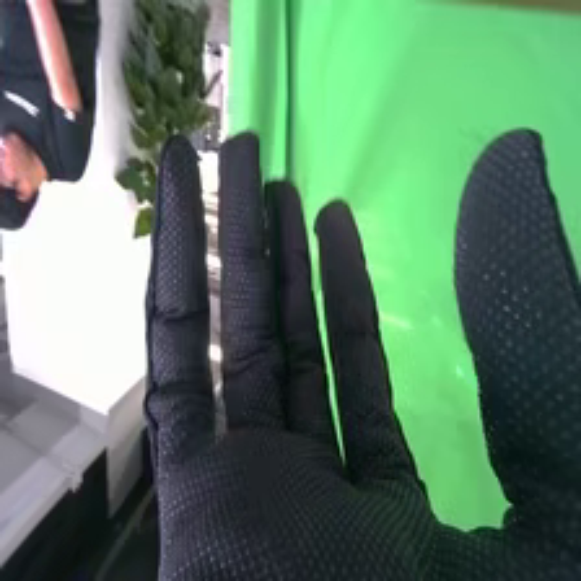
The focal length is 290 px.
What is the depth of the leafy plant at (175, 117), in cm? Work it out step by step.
True size: about 65.1 cm
Opposite edges: (133, 116), (208, 119)
Size in pixels = sqrt((208 - 133)^2 + (119 - 116)^2) = 75 px
Depth = focal length * true size / size in pixels = 290 * 65.1 / 75 = 251.7 cm
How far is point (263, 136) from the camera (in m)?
1.280
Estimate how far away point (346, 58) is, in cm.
113.8
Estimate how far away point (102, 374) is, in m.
2.787
